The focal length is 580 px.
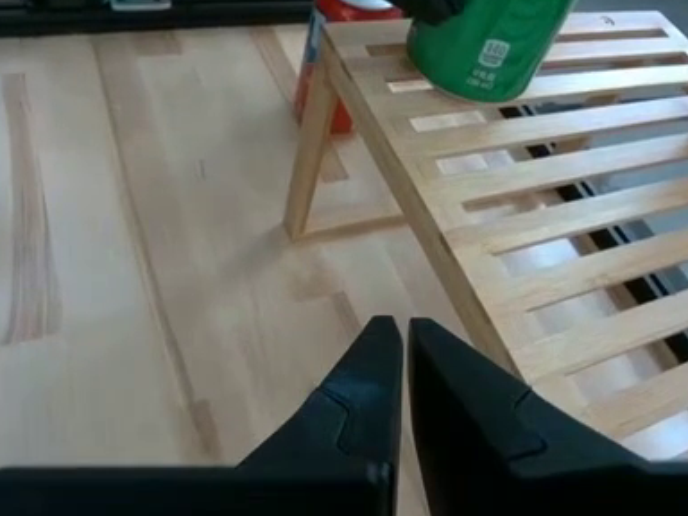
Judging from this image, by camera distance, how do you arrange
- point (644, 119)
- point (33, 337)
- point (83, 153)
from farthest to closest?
point (83, 153), point (33, 337), point (644, 119)

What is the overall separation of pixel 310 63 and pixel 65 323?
0.849 ft

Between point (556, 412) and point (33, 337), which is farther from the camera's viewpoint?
point (33, 337)

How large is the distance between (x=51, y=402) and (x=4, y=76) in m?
0.277

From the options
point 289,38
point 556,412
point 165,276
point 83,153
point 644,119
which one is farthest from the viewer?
point 289,38

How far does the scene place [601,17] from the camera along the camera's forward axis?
0.368m

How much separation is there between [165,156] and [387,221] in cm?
17.6

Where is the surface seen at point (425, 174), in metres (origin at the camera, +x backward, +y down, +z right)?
(-0.249, -0.036, 0.035)

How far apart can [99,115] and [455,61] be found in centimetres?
30.9

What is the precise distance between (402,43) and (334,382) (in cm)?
26.0

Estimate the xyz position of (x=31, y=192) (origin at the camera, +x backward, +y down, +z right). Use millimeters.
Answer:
(-401, -45, -213)

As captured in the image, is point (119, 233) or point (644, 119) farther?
point (119, 233)

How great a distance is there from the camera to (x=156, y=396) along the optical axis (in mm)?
341

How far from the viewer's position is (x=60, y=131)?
0.436m

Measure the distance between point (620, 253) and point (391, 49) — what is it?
15.2 cm

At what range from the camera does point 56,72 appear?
47.0cm

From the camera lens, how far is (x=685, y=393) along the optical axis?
21.3cm

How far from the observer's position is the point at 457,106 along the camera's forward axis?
0.277m

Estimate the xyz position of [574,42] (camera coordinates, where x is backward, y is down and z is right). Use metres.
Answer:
(-0.349, -0.132, 0.141)

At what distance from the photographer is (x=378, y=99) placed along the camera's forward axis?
27.2 centimetres

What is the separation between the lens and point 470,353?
0.086 metres

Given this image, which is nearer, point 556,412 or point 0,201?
point 556,412

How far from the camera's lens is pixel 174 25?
0.528 meters
